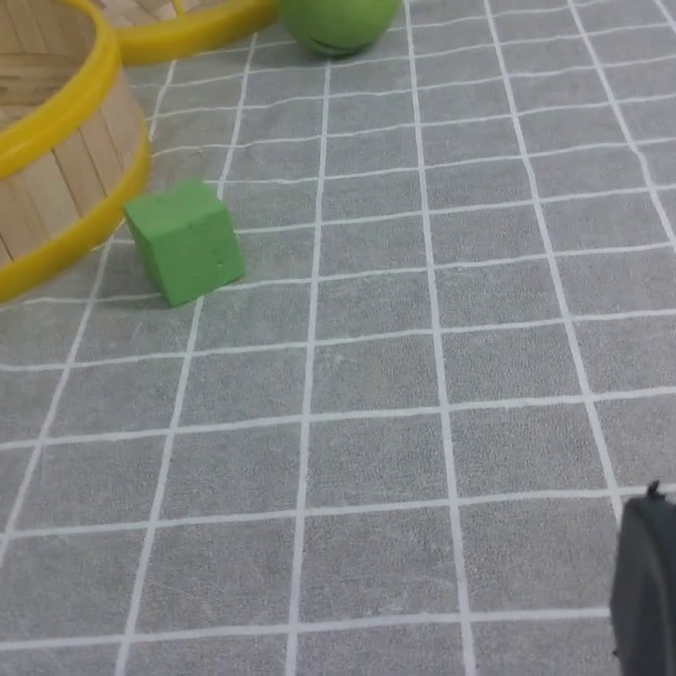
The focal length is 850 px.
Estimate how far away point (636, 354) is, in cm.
30.1
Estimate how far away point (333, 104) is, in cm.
47.2
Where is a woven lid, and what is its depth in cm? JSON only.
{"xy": [188, 38], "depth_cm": 54.2}
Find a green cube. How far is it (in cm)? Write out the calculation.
Pixel: (185, 240)
Edges: (166, 189), (209, 293)
Span in the image = sqrt((209 - 166)^2 + (293 - 189)^2) = 113 px
Physical span: about 4.6 cm
Distance = focal length * physical span / span in the image = 850 * 4.6 / 113 = 34.6 cm
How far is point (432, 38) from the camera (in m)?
0.517
